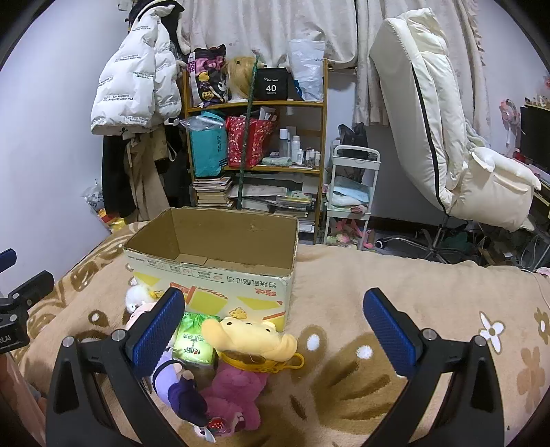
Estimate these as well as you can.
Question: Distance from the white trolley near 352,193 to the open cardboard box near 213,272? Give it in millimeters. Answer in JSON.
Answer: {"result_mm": 813}

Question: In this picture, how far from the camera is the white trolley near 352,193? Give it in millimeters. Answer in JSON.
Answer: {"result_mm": 896}

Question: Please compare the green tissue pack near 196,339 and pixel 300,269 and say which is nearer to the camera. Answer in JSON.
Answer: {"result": "green tissue pack near 196,339"}

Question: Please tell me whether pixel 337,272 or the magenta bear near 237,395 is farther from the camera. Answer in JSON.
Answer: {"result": "pixel 337,272"}

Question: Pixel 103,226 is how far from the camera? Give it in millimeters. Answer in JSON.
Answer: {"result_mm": 1026}

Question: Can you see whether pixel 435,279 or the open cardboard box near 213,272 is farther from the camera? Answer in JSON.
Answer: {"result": "pixel 435,279"}

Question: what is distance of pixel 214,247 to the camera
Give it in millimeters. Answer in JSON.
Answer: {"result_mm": 396}

